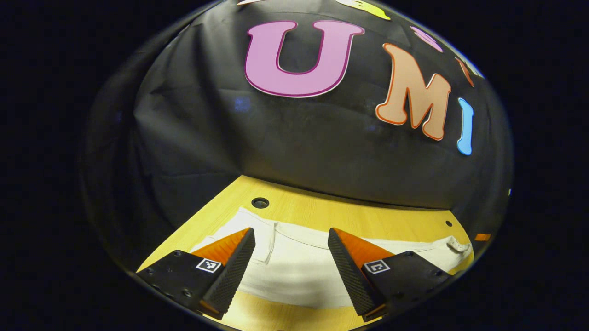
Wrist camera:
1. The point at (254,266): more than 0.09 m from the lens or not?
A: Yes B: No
A
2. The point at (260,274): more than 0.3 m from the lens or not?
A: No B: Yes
A
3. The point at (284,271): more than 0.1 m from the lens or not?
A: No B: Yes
B
